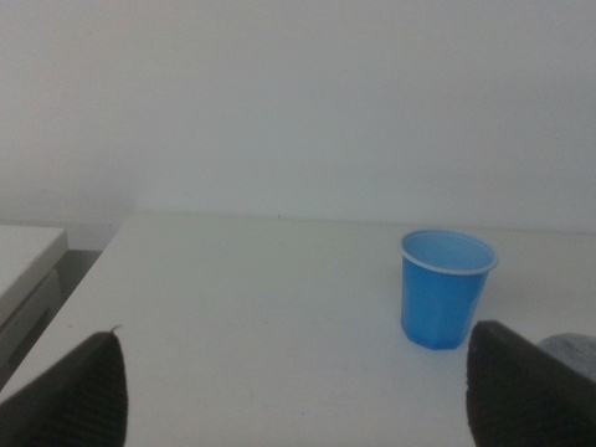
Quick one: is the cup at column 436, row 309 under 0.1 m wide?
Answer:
Yep.
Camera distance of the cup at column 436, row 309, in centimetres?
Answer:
41.2 cm.
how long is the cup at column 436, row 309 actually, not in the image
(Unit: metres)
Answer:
0.092 m.
